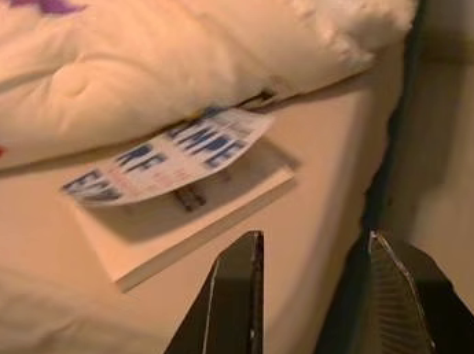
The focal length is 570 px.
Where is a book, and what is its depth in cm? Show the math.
Position in the image: (136, 239)
Endpoints: (94, 249), (267, 145)
Apparent size = √((267 − 94)² + (249 − 145)²) = 202 px
Actual size ≈ 20.0 cm
Depth = focal length × actual size ÷ apparent size = 570 × 20.0 ÷ 202 = 56.4 cm
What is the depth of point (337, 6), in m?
0.583
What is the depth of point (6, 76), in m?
0.544
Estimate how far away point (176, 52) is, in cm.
56.8
